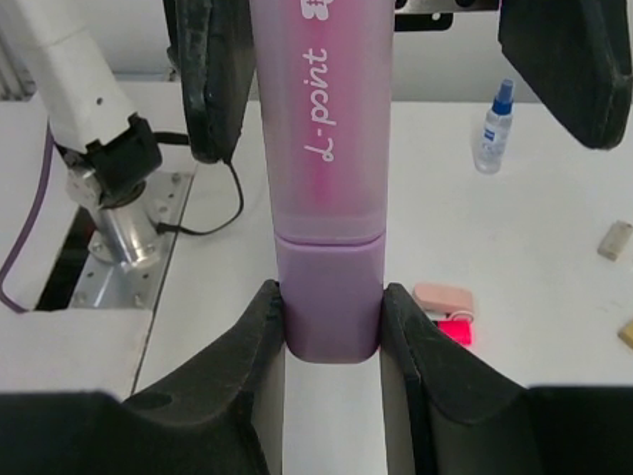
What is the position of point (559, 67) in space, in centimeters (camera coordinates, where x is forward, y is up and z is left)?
(10.6, 3.3, -4.8)

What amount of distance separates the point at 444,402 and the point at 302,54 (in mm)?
55

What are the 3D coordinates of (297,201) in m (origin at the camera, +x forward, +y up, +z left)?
(0.105, 0.007, 0.004)

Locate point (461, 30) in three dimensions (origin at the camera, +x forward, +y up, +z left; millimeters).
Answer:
(812, 308, -216)

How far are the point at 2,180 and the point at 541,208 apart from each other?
665mm

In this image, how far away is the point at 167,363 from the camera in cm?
54.5

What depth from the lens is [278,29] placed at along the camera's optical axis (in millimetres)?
85

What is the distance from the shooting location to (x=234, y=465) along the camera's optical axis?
6.7 centimetres

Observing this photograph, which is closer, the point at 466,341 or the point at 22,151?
the point at 466,341

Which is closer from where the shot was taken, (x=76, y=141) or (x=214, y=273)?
(x=76, y=141)

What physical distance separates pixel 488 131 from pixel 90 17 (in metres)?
0.607

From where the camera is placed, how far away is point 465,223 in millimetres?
649

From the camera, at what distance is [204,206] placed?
2.219 ft

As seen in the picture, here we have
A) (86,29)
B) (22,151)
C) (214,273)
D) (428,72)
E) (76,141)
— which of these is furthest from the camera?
(428,72)

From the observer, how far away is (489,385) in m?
0.080

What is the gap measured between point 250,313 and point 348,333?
0.075 feet

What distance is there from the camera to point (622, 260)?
1.990ft

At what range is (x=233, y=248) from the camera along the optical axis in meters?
0.633

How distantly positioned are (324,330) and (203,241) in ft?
1.741

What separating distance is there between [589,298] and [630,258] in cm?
8.1

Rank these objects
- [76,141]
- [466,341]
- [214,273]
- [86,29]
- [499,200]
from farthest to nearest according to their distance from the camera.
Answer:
1. [499,200]
2. [214,273]
3. [466,341]
4. [76,141]
5. [86,29]

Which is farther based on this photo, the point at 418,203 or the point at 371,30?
the point at 418,203

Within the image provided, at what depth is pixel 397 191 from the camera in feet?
2.252
